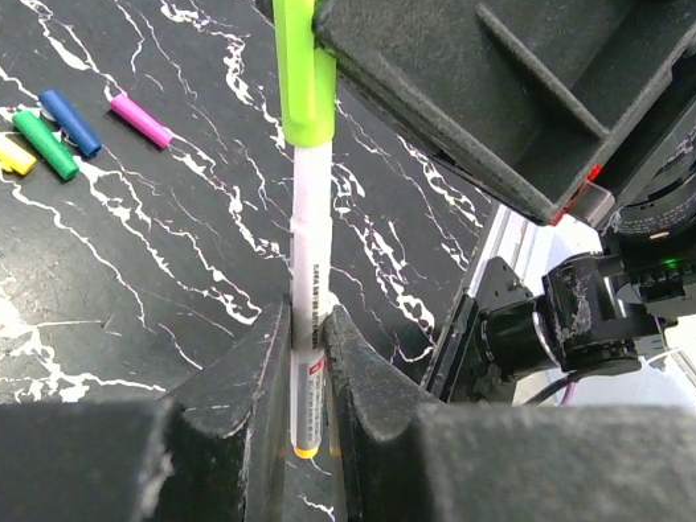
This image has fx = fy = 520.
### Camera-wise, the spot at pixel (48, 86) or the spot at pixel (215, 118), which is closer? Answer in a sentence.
The spot at pixel (48, 86) is closer.

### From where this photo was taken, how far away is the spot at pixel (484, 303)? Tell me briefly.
0.497 meters or so.

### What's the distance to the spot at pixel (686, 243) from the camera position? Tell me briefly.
About 0.245 meters.

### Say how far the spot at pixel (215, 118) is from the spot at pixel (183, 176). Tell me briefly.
0.062 meters or so.

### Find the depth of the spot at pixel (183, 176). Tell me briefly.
0.334 meters.

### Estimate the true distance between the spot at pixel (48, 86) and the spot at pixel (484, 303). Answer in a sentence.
It comes to 0.394 meters.

